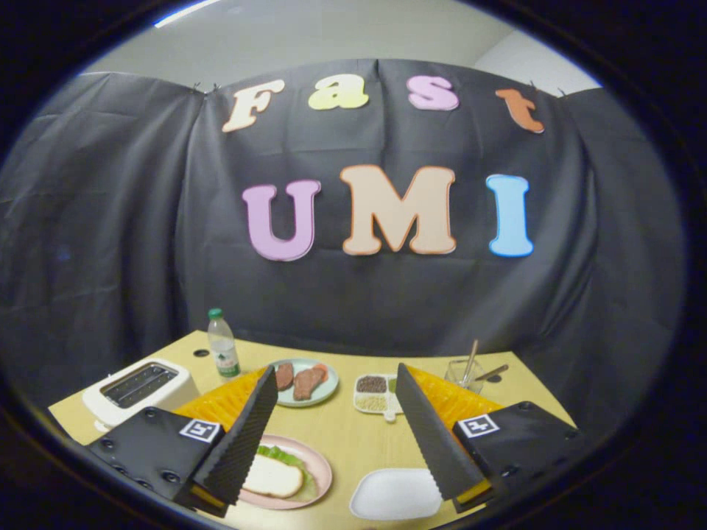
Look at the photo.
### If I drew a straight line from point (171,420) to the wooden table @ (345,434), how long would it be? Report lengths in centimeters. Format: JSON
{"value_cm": 44.2}

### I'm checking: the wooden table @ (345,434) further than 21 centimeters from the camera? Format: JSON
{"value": true}

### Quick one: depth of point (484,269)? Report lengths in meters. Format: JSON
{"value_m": 0.655}

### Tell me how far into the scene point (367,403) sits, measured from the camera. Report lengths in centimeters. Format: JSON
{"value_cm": 44.7}

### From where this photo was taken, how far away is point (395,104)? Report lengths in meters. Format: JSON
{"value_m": 0.613}

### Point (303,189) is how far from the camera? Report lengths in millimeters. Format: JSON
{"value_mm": 709}

